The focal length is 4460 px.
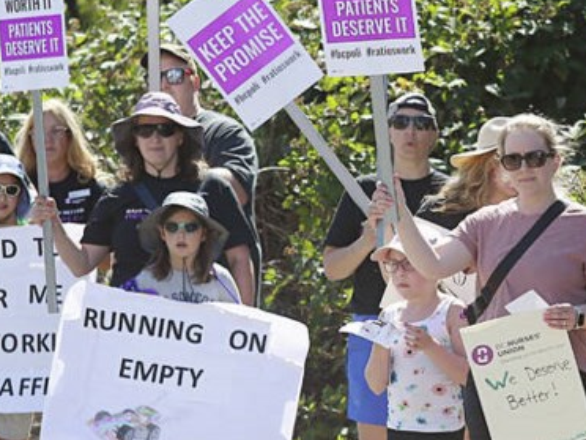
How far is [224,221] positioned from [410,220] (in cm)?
272

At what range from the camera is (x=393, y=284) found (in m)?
17.0

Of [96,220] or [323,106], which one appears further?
[323,106]

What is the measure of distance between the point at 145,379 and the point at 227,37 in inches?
61.2

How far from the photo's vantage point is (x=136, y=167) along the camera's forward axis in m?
19.4

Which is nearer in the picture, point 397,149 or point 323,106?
point 397,149

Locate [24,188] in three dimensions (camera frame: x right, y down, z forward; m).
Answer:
(-1.24, -0.14, 20.60)

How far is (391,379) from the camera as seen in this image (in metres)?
17.2

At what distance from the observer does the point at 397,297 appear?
17.3 meters

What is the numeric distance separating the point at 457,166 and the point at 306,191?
5.76 metres

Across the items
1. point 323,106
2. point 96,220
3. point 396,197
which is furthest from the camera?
point 323,106

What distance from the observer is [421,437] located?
667 inches

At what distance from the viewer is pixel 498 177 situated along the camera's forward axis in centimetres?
1757

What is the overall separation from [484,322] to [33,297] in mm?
4854

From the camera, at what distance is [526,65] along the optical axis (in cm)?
2484

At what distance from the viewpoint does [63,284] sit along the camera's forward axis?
2043cm

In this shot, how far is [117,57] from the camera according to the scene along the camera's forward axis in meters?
26.2

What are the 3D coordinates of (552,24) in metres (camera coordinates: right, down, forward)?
(1.44, -1.09, 24.88)

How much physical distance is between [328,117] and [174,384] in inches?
189

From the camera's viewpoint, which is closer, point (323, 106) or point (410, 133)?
point (410, 133)

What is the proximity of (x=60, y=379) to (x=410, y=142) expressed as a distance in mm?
1815

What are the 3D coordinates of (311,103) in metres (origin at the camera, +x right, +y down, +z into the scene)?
(0.10, -0.62, 23.81)

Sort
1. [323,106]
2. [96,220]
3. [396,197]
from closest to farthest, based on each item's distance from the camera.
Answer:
[396,197] < [96,220] < [323,106]
